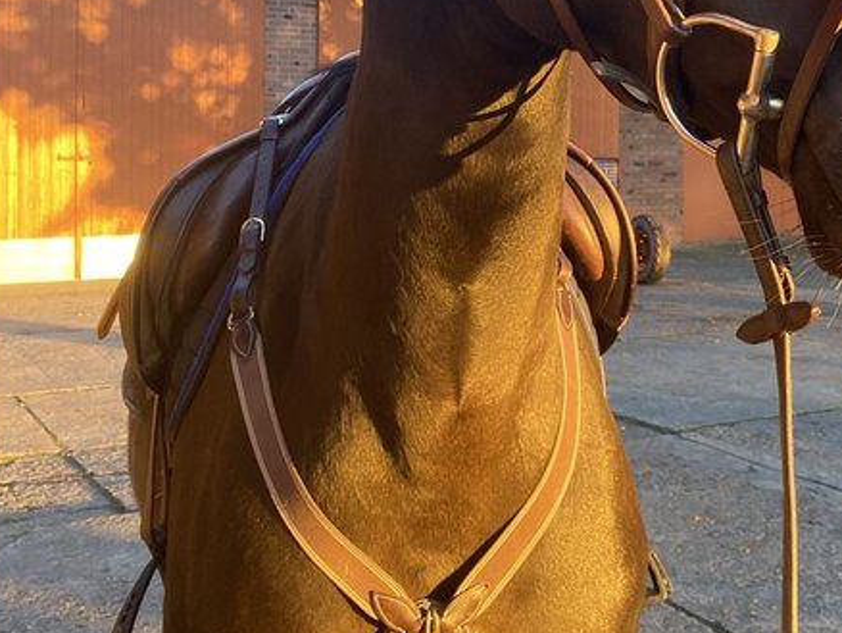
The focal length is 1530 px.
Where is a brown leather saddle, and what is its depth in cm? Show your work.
Pixel: (212, 262)
Opposite edges: (120, 378), (575, 147)
Apparent span = sqrt((575 - 120)^2 + (378 - 147)^2) = 510 px
Actual span: about 55.0 cm
Depth = focal length * actual span / apparent span = 1530 * 55.0 / 510 = 165.0 cm
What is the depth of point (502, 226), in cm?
113.9
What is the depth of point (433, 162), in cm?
112.3
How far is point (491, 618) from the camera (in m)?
1.263
